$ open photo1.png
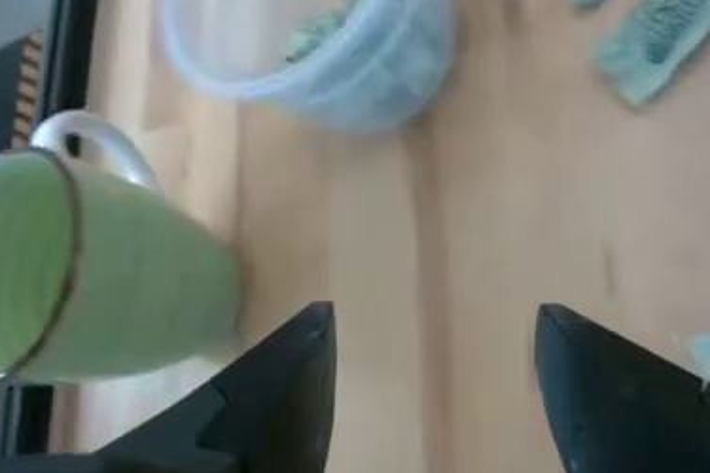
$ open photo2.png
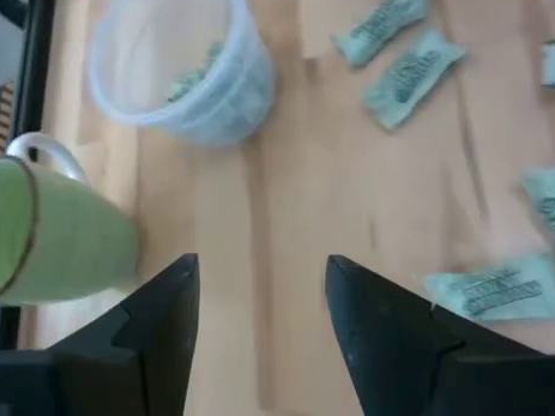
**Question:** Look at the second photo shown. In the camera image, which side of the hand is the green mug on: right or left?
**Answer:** left

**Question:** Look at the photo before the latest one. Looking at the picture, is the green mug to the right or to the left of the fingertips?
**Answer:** left

